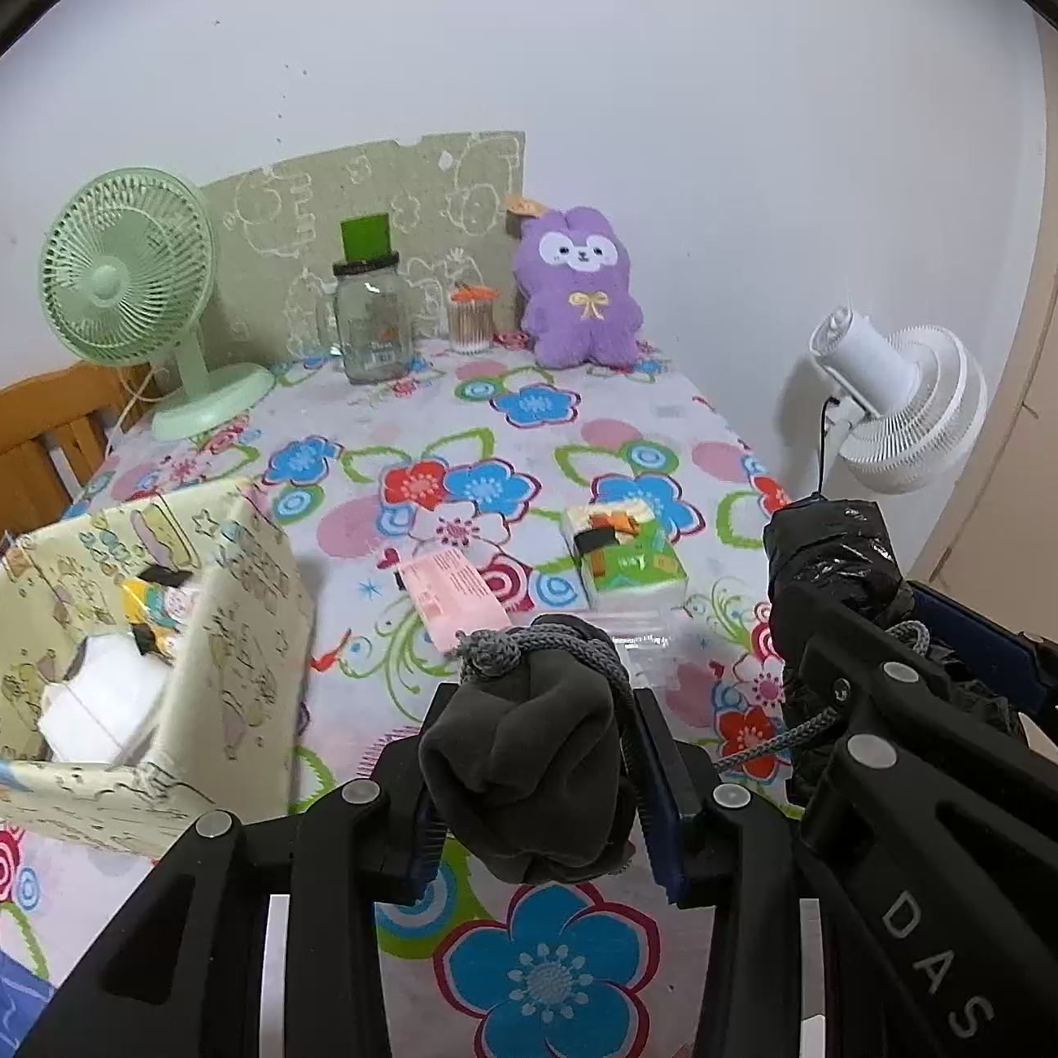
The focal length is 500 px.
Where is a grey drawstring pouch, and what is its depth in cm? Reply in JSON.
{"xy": [524, 773], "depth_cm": 7.4}
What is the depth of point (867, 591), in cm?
10.2
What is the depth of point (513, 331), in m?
0.611
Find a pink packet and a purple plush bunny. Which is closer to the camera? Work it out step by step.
Pink packet: pixel (452, 596), depth ≈ 25.6 cm
Purple plush bunny: pixel (583, 313), depth ≈ 48.3 cm
Compare the depths: 25.6 < 48.3
Closer: pink packet
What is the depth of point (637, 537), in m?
0.281
